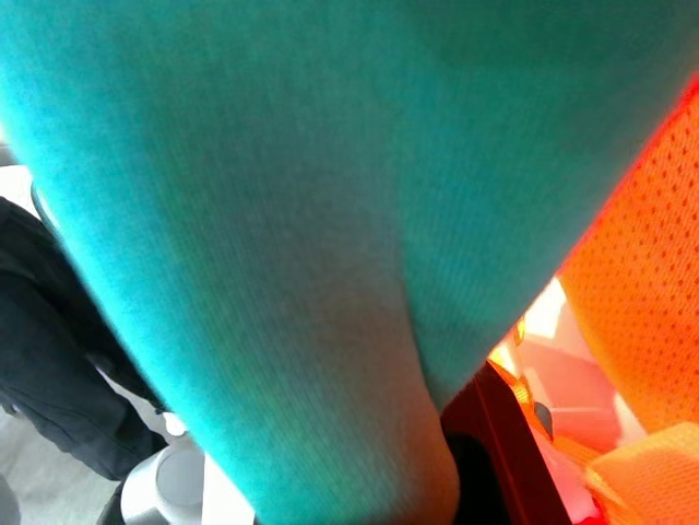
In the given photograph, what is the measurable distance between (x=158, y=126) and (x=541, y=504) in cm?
6.9

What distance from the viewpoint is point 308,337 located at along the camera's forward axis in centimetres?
5.1

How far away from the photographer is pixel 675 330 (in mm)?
223

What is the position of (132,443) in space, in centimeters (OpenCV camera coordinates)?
(-35.4, 30.4, 71.5)

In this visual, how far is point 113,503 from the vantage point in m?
0.318

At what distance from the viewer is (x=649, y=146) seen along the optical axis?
59 millimetres

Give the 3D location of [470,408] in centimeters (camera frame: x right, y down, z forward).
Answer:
(2.0, 2.3, 6.7)

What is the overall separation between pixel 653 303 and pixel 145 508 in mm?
351

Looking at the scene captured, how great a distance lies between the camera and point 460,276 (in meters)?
0.057

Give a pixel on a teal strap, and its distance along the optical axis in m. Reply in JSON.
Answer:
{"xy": [273, 218], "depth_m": 0.050}

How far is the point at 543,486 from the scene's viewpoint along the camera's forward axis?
6.2cm

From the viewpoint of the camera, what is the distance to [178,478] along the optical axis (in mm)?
330

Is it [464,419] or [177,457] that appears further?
[177,457]

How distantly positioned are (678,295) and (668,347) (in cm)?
3.1

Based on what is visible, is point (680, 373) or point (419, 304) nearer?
point (419, 304)

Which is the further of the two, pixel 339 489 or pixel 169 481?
pixel 169 481

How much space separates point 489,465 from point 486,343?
0.017m

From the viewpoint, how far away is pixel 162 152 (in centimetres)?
4.6
